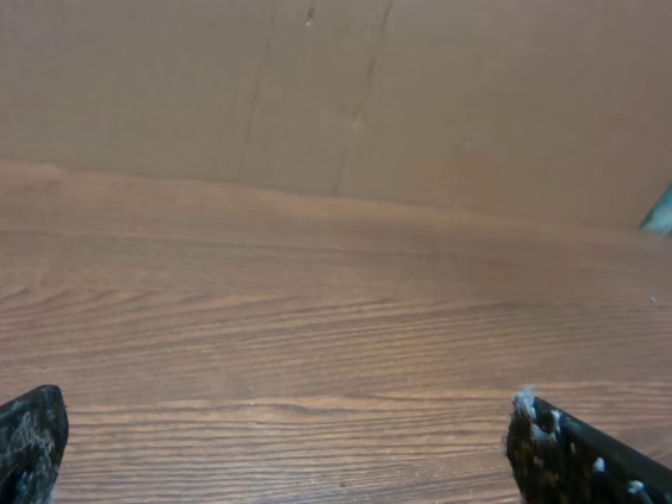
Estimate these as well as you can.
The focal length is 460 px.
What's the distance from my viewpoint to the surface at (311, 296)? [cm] 43.8
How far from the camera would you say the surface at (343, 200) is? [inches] 26.4
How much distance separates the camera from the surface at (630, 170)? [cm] 87.2
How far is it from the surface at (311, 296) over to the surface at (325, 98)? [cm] 30.0
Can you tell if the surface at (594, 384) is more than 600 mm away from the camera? no
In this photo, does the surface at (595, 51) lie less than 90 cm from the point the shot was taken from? yes
